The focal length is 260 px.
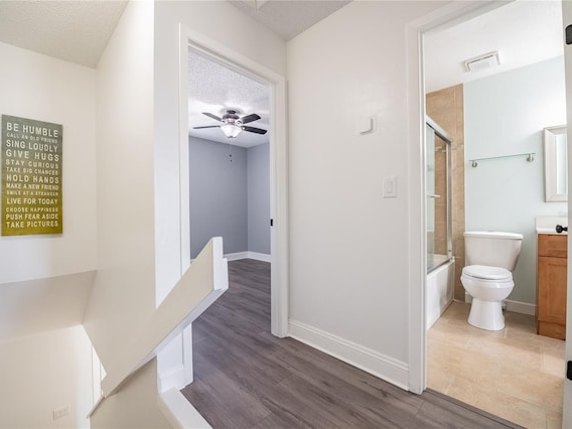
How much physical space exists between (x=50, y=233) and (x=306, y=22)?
2732mm

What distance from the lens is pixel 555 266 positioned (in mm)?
2284

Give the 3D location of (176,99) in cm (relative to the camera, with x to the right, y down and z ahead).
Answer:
(-65, -68, 152)

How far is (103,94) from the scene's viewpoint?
222 centimetres

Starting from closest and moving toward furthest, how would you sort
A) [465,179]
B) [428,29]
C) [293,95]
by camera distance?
[428,29]
[293,95]
[465,179]

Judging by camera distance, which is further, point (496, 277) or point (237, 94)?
point (237, 94)

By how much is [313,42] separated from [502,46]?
1.74m

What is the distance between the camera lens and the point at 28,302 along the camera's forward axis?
2247 millimetres

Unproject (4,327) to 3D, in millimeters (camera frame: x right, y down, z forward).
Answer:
(-2658, 1067, 2317)

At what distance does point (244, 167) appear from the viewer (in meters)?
5.99

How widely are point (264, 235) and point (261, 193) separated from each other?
91 cm

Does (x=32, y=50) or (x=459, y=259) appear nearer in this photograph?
(x=32, y=50)

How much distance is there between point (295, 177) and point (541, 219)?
2486 mm

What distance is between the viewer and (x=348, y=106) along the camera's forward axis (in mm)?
1863

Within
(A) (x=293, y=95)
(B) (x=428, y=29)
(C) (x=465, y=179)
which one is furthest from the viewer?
(C) (x=465, y=179)

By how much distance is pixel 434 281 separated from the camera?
259 cm

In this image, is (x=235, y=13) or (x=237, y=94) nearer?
(x=235, y=13)

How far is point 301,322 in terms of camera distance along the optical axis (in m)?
2.16

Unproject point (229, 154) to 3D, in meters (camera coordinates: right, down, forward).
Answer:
(-1.27, -1.32, 5.69)

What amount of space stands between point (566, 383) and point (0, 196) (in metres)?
3.66

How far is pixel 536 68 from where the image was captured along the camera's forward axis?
8.99 ft

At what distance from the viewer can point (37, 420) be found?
3013mm

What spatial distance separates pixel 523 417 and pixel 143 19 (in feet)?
9.89
